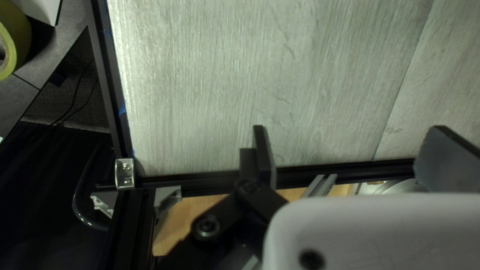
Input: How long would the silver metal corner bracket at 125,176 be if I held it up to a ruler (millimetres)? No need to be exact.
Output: 35 mm
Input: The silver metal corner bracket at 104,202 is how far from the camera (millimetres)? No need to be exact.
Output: 292 mm
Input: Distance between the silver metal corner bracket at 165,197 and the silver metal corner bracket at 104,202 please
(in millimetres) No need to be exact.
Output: 64 mm
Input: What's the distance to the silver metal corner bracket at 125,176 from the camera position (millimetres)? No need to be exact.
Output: 304 mm
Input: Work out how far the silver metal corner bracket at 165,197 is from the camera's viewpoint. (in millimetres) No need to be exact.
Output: 297 mm
